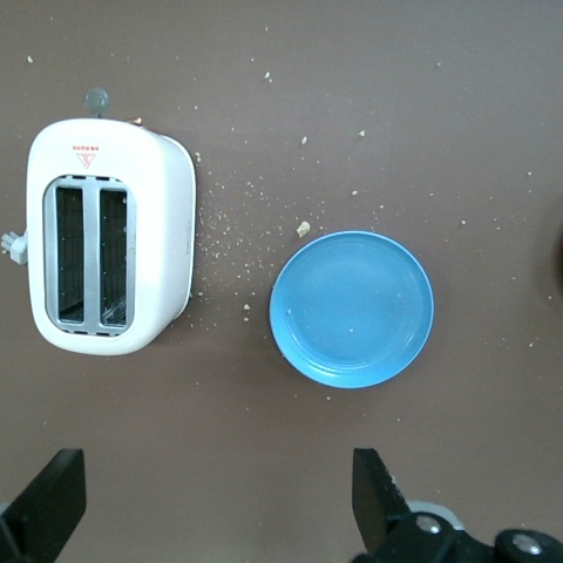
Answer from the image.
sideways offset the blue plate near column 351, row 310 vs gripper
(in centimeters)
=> 13.8 centimeters to the right.
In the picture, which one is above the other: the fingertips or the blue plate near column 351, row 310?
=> The blue plate near column 351, row 310.
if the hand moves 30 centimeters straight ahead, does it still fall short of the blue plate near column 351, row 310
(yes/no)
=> Yes.
